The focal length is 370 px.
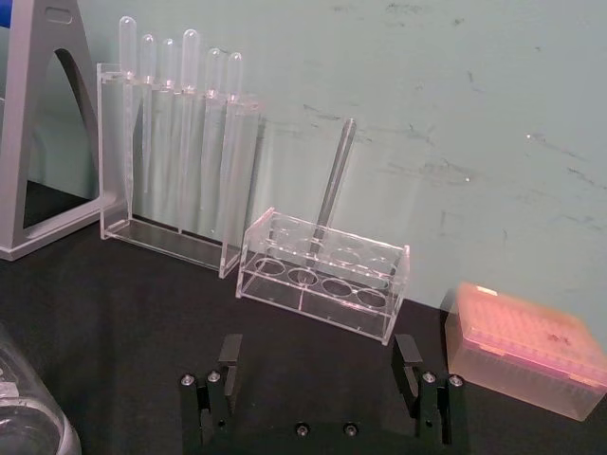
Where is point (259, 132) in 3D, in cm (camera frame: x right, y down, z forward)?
(-4.6, -10.5, 41.1)

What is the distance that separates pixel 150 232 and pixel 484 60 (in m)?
0.40

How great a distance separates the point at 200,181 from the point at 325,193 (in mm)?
152

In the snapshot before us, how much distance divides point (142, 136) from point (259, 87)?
0.15 meters

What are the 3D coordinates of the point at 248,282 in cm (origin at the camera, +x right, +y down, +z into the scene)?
(-5.5, 5.7, 39.5)

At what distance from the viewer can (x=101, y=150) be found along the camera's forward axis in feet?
1.27

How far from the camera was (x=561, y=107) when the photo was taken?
324 millimetres

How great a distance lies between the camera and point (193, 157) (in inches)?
17.17

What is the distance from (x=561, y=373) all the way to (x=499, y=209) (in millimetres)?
155

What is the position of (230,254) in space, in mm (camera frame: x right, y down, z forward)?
(-77, 30, 412)

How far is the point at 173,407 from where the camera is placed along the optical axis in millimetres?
254

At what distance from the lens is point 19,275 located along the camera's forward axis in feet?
1.13

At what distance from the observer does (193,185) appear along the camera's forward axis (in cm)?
45.2

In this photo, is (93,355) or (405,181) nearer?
(93,355)

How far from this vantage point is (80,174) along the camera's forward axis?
506 mm

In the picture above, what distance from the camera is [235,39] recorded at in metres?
0.38

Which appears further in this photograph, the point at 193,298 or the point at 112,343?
the point at 193,298

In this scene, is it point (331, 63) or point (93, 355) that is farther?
point (331, 63)

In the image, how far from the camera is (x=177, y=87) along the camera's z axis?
1.180 feet

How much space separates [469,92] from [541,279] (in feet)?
0.68

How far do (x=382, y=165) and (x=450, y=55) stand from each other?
11.7 centimetres
